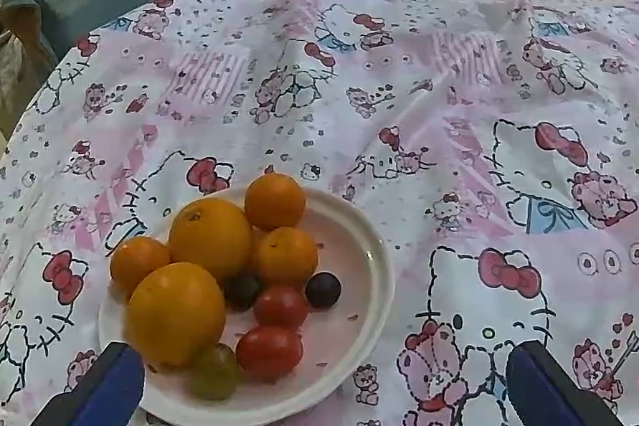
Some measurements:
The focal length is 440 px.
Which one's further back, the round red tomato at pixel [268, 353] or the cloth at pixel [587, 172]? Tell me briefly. That's the cloth.
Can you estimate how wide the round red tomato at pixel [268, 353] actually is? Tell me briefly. Approximately 0.038 m.
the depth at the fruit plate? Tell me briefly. I'd estimate 0.262 m.
